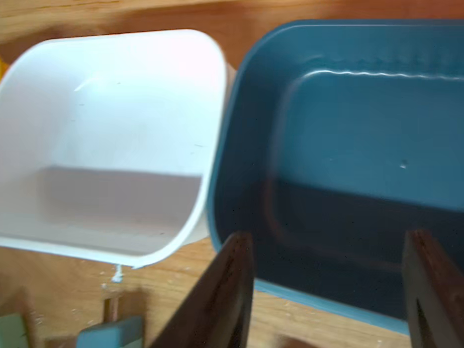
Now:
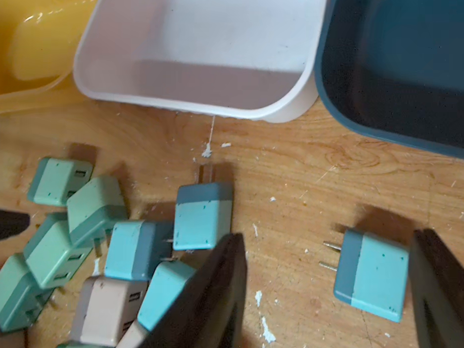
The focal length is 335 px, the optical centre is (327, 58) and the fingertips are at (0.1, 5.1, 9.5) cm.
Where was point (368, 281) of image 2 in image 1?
out of view
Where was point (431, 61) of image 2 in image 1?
[346, 162]
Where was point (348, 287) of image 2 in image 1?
out of view
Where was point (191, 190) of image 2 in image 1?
[91, 337]
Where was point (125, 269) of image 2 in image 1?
out of view
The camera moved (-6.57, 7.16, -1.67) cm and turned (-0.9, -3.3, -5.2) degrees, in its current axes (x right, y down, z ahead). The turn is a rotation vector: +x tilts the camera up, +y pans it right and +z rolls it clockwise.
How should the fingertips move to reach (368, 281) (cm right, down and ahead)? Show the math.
In image 1: out of view, so can't triangulate
Depth by eye ≈ 21.9 cm
Right of the camera ≈ 2.7 cm
Down from the camera ≈ 13.7 cm
Offset = (right, down, depth) - fingertips = (2.7, 13.7, 21.9) - (0.1, 5.1, 9.5) = (2.6, 8.6, 12.4) cm
Is that point where the fingertips would close? no
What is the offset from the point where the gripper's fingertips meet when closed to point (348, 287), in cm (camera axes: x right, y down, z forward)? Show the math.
In image 1: out of view, so can't triangulate
Depth by eye ≈ 22.1 cm
Right of the camera ≈ 1.4 cm
Down from the camera ≈ 14.1 cm
Offset = (right, down, depth) - fingertips = (1.4, 14.1, 22.1) - (0.1, 5.1, 9.5) = (1.3, 9.0, 12.6) cm
Is that point where the fingertips would close? no
